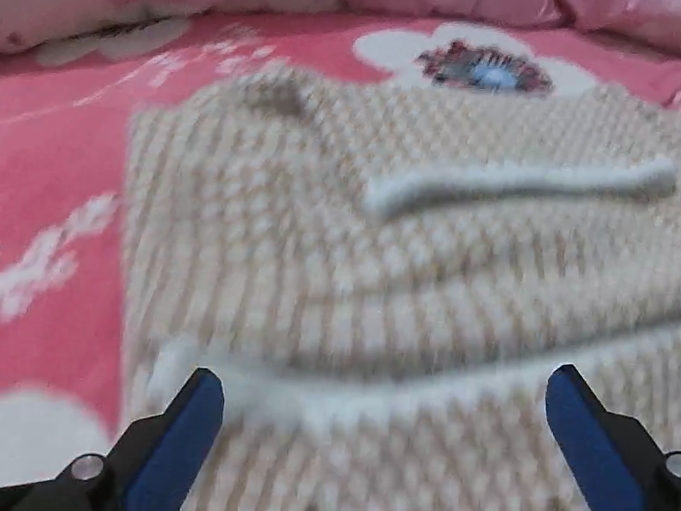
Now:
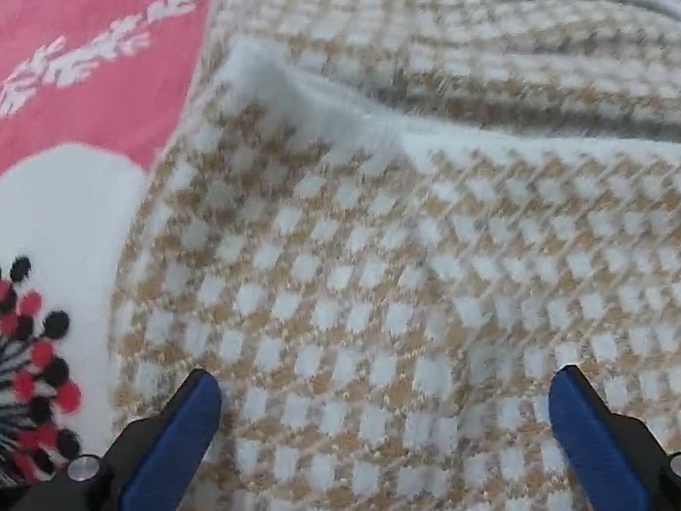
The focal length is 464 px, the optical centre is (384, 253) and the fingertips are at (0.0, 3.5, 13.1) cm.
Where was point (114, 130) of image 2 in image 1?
[64, 373]
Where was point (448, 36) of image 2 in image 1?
[334, 287]
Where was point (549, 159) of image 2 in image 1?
[421, 414]
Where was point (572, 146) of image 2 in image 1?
[443, 392]
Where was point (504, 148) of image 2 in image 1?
[386, 405]
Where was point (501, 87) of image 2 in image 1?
[380, 351]
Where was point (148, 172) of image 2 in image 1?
[104, 422]
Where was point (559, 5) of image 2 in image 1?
[437, 224]
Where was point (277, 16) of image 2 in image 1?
[185, 290]
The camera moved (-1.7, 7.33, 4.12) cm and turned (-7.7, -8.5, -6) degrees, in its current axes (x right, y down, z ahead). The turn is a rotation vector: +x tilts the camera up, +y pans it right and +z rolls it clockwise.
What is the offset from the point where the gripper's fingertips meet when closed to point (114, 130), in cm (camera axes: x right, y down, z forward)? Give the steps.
Same point in image 1: (64, 373)
Lens distortion: too large to triangulate
Depth ≈ 17.2 cm
Right of the camera ≈ -11.8 cm
Down from the camera ≈ -5.4 cm
From the fingertips = (right, down, depth) - fingertips = (-11.8, -5.4, 17.2) - (0.0, 3.5, 13.1) = (-11.8, -8.9, 4.1) cm
Between the fingers? no
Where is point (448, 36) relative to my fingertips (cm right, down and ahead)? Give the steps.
Same point in image 1: (334, 287)
Lens distortion: too large to triangulate
Depth ≈ 17.0 cm
Right of the camera ≈ 2.6 cm
Down from the camera ≈ -8.7 cm
From the fingertips = (right, down, depth) - fingertips = (2.6, -8.7, 17.0) - (0.0, 3.5, 13.1) = (2.6, -12.2, 3.9) cm
Between the fingers? no
